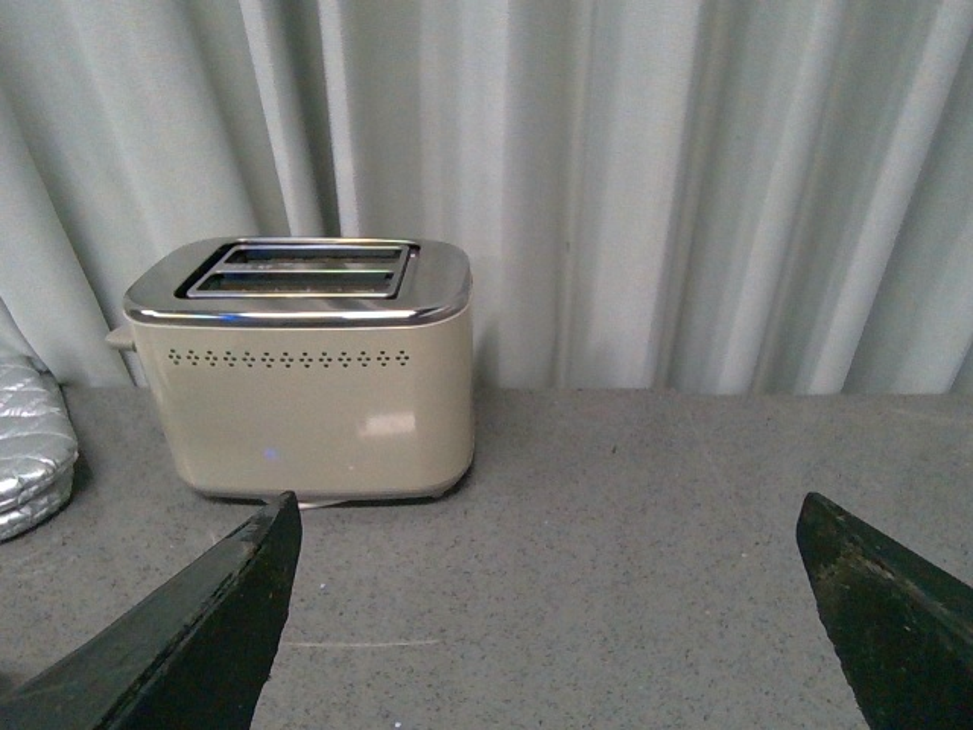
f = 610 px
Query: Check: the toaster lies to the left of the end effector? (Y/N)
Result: Y.
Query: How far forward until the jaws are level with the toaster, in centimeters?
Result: 29.2 cm.
